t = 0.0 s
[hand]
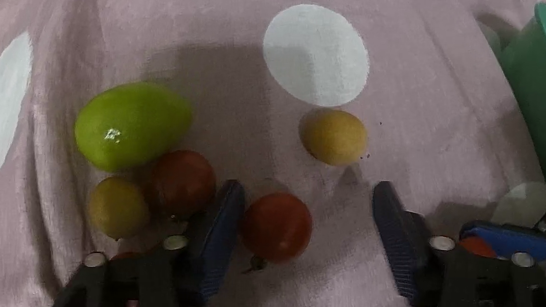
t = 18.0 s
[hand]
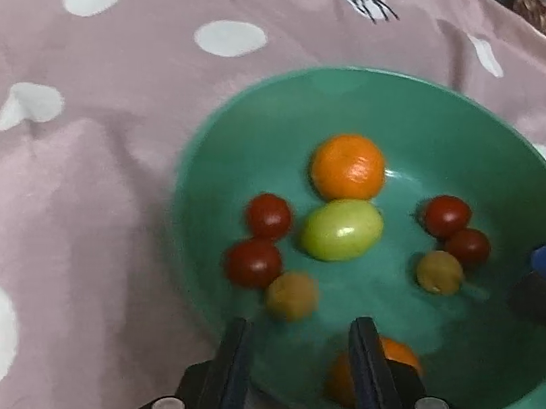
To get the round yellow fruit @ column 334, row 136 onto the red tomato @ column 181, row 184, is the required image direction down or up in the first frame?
Down
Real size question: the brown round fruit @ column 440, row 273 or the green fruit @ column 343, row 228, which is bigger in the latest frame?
The green fruit
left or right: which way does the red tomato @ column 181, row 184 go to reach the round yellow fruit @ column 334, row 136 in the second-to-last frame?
Right
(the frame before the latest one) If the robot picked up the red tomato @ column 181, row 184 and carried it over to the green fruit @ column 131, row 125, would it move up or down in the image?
Up
